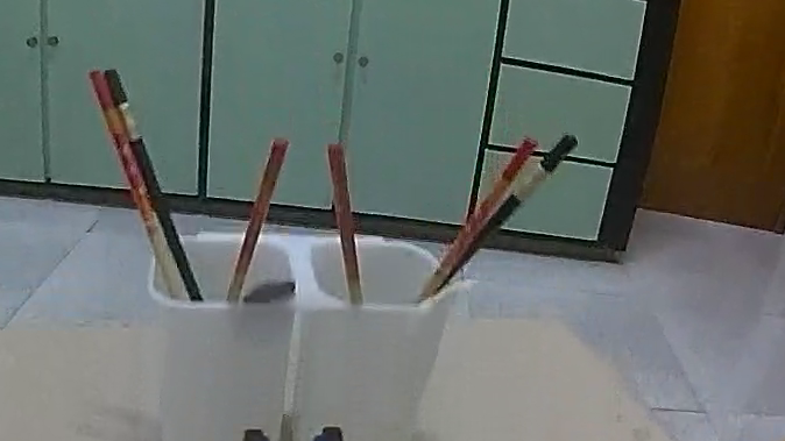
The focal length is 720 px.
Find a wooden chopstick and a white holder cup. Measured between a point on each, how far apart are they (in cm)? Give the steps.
Wooden chopstick: pixel (240, 275), depth ≈ 33.1 cm
White holder cup: pixel (227, 354), depth ≈ 33.9 cm
Gap in the image plane ≈ 3.9 cm
Depth gap = 33.9 - 33.1 = 0.8 cm
Distance = sqrt(gap in the image plane^2 + depth gap^2) = sqrt(3.9^2 + 0.8^2) = 4.0 cm
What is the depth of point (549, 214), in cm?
184.4
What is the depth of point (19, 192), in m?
2.018
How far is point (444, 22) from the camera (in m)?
1.656
